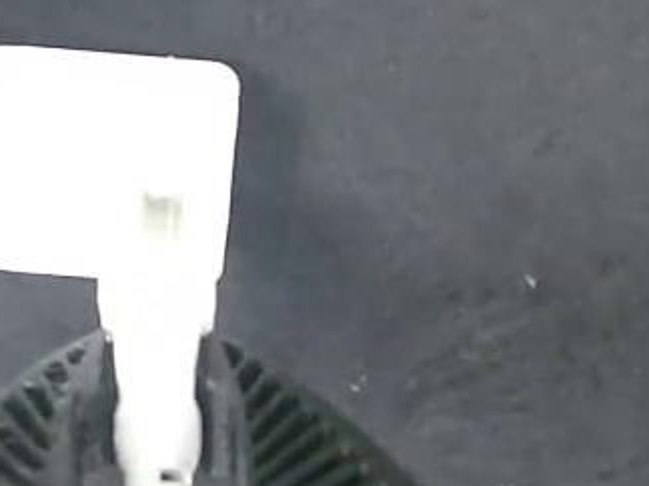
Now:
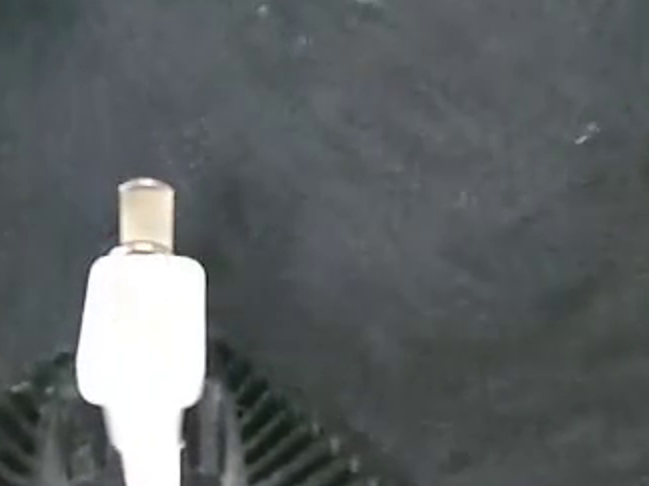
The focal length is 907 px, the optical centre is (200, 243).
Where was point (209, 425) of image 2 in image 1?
on the gripper
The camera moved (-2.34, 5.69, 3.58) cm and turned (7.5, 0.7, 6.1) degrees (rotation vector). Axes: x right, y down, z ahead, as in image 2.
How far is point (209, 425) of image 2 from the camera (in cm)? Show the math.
In image 1: it moves with the camera, so can't triangulate
Depth ≈ 11.9 cm
